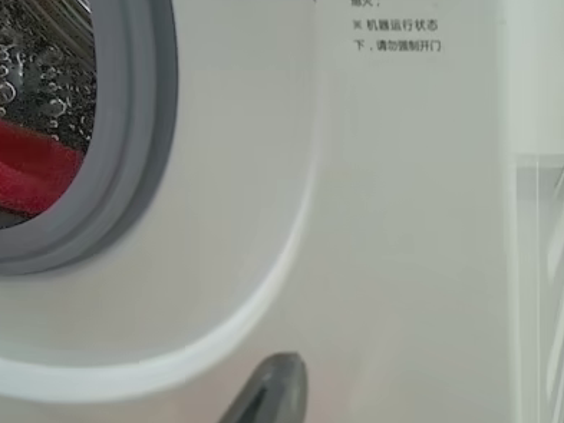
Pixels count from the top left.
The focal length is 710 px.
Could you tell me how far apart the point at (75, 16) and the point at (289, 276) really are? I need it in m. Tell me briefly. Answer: roughly 0.518 metres
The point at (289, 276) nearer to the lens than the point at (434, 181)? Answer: No.
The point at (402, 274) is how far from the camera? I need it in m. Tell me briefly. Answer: Somewhere near 0.267 metres.
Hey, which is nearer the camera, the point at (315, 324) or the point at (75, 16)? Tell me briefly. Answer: The point at (315, 324) sits closer.
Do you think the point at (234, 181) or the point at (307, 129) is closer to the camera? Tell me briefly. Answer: Closer: the point at (307, 129)
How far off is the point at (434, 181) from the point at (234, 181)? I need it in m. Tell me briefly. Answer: Roughly 0.092 metres.
